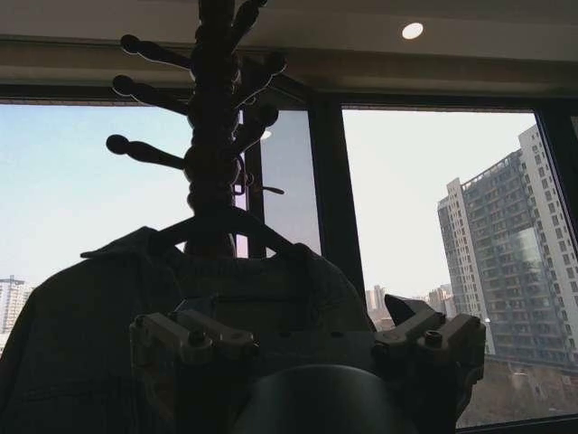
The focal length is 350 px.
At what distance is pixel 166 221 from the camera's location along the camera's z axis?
1395 mm

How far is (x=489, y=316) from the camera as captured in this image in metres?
1.434

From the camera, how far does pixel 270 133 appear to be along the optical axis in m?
1.513

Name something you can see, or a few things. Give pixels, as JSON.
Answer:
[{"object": "clothes hanger", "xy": [226, 228]}, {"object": "jacket", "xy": [108, 325]}]
